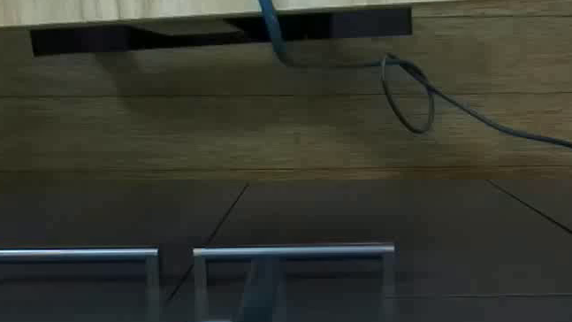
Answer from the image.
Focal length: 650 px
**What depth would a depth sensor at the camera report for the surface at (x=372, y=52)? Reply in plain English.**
I'd say 1.209 m.

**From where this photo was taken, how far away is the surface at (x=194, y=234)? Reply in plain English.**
I'd say 0.713 m.

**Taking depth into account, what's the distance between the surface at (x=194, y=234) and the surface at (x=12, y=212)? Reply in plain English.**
~0.318 m

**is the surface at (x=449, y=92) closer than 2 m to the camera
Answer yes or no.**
yes

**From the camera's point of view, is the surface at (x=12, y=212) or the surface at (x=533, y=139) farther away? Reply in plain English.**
Looks like the surface at (x=533, y=139).

